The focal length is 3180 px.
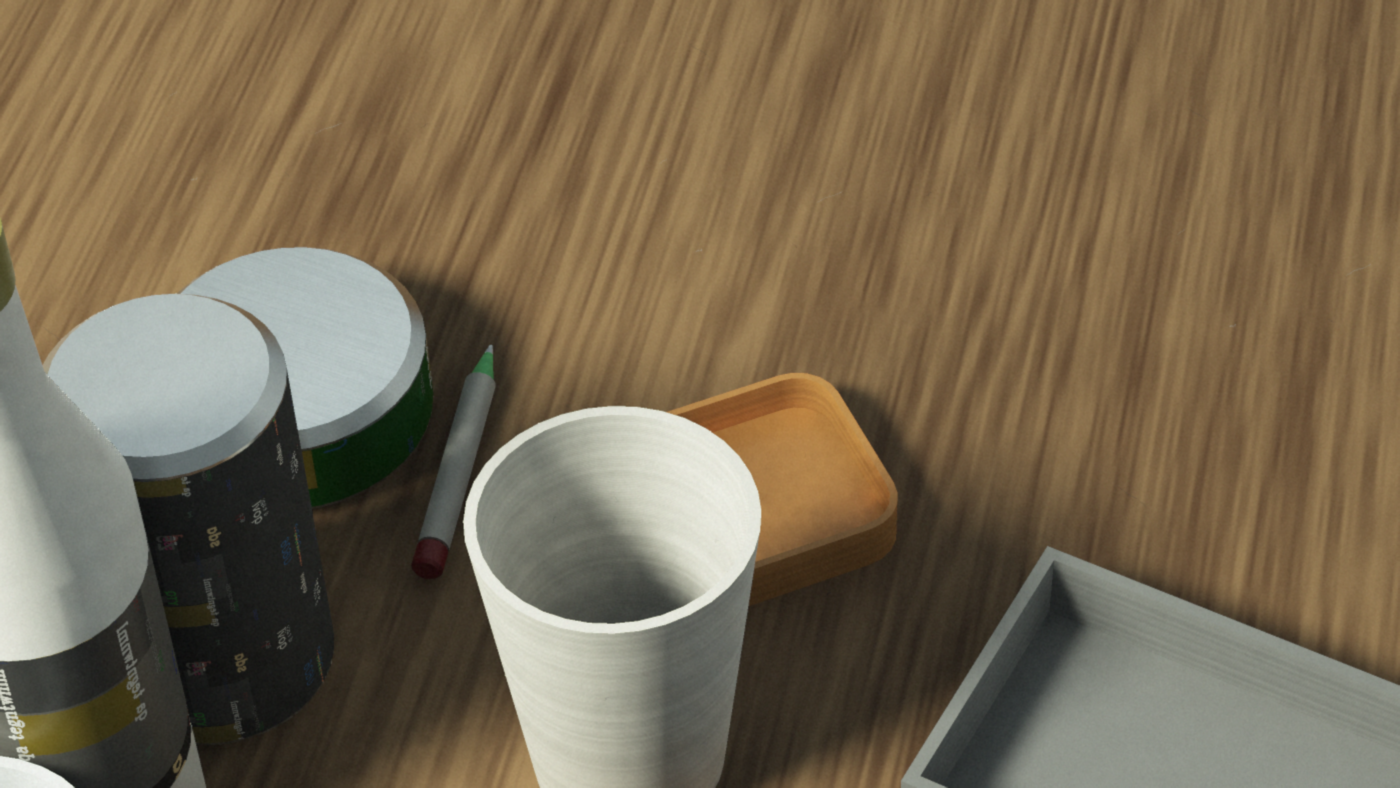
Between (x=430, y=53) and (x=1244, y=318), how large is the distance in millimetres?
296

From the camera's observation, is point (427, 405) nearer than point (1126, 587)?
No

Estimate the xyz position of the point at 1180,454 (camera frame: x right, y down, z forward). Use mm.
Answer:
(146, 18, 963)

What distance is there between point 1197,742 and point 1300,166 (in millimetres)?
243

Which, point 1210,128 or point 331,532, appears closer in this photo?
point 331,532

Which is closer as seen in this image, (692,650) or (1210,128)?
(692,650)

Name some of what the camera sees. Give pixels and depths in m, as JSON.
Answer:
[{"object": "can", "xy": [213, 499], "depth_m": 0.820}]

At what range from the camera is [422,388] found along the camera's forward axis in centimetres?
95.9

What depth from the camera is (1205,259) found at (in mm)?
1018

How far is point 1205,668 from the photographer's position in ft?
2.955

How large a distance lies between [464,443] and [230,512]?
14.3 cm

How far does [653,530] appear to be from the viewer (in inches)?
34.04

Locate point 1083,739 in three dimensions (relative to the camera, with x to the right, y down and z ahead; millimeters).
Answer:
(107, 97, 888)

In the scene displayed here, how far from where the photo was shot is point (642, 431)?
33.14 inches

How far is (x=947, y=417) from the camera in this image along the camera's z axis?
3.199 feet

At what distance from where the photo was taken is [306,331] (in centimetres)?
95.8

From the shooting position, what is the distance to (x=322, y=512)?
955 millimetres

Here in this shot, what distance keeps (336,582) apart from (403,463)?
4.6 centimetres
